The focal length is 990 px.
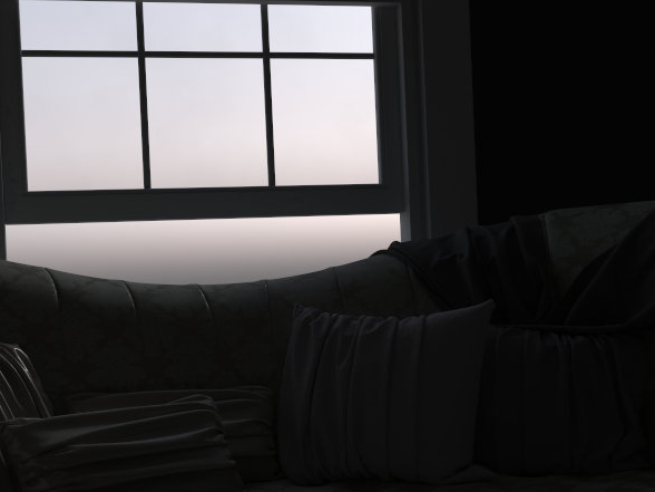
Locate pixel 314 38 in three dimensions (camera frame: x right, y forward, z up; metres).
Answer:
(-0.05, 3.48, 0.72)

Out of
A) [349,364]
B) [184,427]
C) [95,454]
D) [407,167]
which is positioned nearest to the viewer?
[95,454]

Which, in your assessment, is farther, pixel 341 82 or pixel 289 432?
pixel 341 82

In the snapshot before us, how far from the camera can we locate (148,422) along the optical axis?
2184 millimetres

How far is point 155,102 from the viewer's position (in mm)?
3307

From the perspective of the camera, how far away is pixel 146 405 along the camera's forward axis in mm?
2460

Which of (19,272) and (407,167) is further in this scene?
(407,167)

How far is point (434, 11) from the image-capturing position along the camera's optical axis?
349 centimetres

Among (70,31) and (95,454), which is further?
(70,31)

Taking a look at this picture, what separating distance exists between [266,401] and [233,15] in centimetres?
147

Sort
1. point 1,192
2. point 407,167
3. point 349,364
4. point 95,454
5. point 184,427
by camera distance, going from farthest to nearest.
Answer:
point 407,167, point 1,192, point 349,364, point 184,427, point 95,454

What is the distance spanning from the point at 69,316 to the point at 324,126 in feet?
4.19

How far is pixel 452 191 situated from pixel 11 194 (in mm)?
1488

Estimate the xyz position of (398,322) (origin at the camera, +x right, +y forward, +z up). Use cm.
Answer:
(18, 255, -20)

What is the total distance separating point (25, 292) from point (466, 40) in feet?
5.91

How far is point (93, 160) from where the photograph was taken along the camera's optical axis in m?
3.24

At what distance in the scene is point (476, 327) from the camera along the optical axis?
2.50m

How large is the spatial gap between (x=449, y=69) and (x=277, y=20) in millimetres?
616

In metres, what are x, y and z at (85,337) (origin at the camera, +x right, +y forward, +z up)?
(-0.64, 2.55, -0.24)

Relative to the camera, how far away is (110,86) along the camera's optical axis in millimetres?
3268

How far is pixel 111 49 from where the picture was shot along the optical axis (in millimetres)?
3275

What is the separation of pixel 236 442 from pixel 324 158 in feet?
4.34

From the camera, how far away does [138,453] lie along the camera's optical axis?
2.09m
